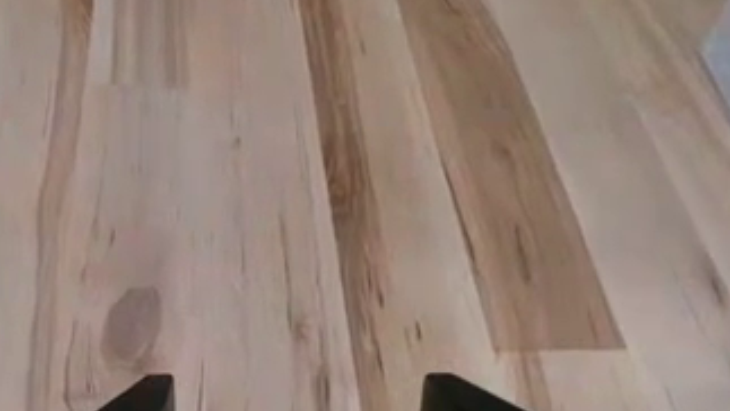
pixel [471, 89] depth (from camera):
31.2 cm
pixel [374, 163] depth (from camera):
27.5 cm
pixel [292, 168] depth (from camera):
26.5 cm
